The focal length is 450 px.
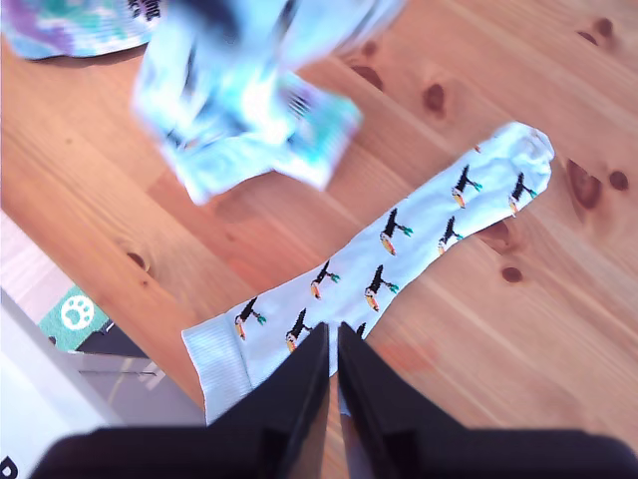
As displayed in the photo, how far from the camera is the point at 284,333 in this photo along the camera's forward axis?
31.2 cm

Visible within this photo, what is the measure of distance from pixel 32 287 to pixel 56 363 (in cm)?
88.5

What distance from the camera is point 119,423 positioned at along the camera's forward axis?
1.042 feet

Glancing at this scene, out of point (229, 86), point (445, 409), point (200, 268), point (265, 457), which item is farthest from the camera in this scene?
point (200, 268)

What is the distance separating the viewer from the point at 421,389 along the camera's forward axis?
12.44 inches

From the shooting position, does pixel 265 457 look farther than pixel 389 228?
No

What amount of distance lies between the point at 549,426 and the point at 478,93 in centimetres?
25.0

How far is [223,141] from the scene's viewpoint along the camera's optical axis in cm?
30.0

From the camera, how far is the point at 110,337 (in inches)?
36.51

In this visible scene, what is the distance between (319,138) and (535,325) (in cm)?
20.3

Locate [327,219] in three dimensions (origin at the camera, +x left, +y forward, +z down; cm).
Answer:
(-0.1, 34.4, -1.8)

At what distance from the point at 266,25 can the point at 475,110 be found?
20.0 centimetres

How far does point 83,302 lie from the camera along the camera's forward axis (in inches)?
41.56

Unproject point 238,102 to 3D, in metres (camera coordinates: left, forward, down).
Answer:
(0.050, 0.260, -0.080)

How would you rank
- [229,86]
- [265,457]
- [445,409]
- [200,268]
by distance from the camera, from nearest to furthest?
[265,457], [229,86], [445,409], [200,268]

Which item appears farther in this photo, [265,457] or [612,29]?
[612,29]

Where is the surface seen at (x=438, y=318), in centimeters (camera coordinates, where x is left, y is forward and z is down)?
(-8.1, 32.5, 5.5)

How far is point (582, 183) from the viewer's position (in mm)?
339

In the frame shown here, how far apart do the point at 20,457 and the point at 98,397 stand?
0.191ft

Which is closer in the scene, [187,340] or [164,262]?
[187,340]

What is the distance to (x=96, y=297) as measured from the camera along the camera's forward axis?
0.342 metres

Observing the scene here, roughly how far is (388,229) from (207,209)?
0.141 metres

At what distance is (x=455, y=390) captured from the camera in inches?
12.38
